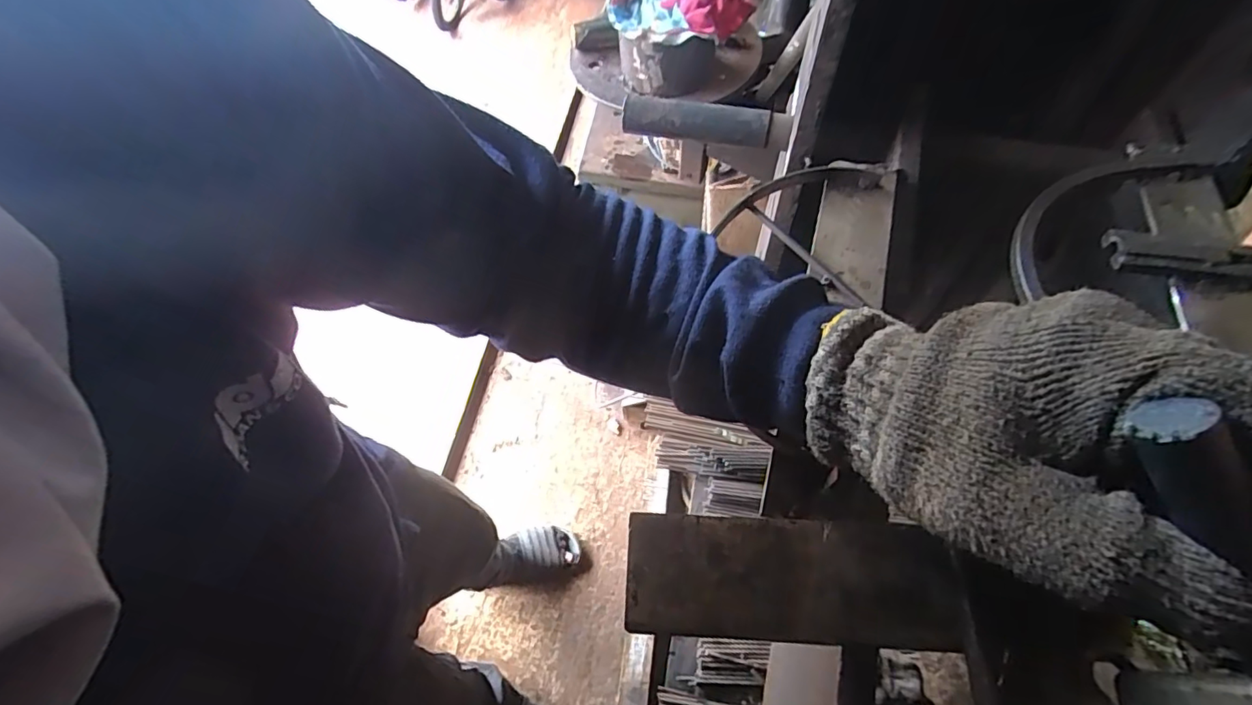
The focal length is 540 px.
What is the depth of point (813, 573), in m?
0.229
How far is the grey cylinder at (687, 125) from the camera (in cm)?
49.9
